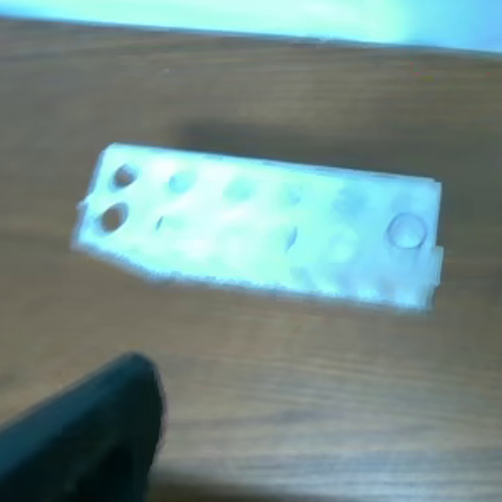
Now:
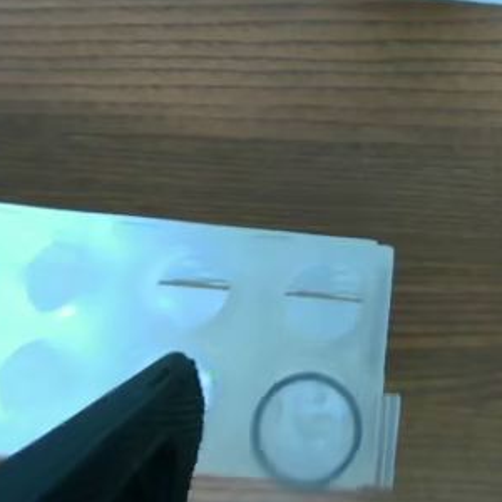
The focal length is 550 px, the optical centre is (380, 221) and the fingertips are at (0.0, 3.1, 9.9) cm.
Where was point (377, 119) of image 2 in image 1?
[434, 128]
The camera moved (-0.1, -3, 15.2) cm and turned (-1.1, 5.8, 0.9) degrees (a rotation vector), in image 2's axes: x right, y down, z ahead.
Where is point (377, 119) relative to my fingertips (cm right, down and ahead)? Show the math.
Match in image 1: (434, 128)
Lens distortion: small
Corrected for the turn = (434, 128) rotated by (1.1, -5.8, -0.9) degrees = (377, 117)
Parallax in y = 117 − 119 = -2 px, too small to triangulate
Estimated depth ≈ 24.4 cm
Right of the camera = (x − centre x) × depth / focal length = (377 − 380) × 24.4 / 550 = -0.1 cm
Down from the camera = (y − centre y) × depth / focal length = (119 − 221) × 24.4 / 550 = -4.5 cm
From the fingertips = (right, down, depth) − fingertips = (-0.1, -4.5, 24.4) − (0.0, 3.1, 9.9) = (-0.1, -7.6, 14.5) cm
Is that point where the fingertips would close? no
